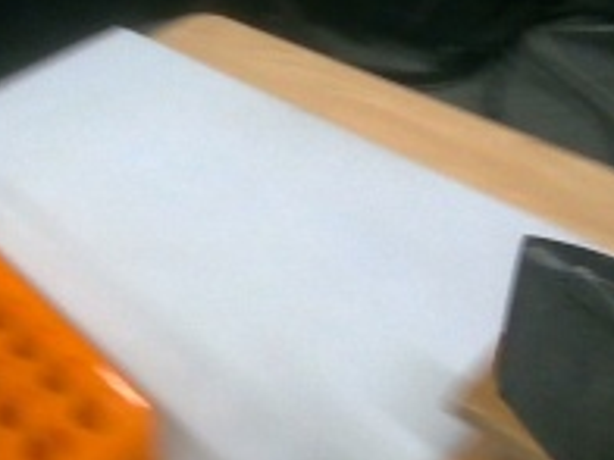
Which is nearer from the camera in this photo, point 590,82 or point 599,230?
point 599,230

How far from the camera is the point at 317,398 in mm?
313

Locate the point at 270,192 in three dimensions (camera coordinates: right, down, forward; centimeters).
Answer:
(-2.4, -2.3, 41.9)

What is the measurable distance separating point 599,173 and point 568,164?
0.02m

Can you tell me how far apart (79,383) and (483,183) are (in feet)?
0.99

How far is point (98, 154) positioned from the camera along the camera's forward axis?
441mm

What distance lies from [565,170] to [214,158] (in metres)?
0.23

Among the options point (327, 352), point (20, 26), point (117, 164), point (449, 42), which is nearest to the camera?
point (327, 352)

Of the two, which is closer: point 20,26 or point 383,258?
point 383,258

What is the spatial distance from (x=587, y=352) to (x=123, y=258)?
1.029ft

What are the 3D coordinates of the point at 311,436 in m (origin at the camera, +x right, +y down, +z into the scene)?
(0.001, 0.089, 0.299)

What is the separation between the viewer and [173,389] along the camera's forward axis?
31.0 centimetres

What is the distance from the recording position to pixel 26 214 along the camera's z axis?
0.39 metres

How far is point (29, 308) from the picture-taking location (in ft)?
0.91

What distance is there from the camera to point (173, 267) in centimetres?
36.8

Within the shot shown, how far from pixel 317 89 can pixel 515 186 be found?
0.17 metres

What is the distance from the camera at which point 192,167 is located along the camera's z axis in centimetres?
43.4

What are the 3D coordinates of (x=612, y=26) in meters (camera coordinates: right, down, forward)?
(0.762, -0.523, 1.940)

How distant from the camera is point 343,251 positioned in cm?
38.4

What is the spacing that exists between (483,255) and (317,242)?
8.7 centimetres

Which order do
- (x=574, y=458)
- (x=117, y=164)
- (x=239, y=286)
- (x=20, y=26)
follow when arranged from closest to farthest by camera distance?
1. (x=574, y=458)
2. (x=239, y=286)
3. (x=117, y=164)
4. (x=20, y=26)

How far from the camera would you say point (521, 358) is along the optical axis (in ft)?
0.32

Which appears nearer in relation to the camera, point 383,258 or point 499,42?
point 383,258
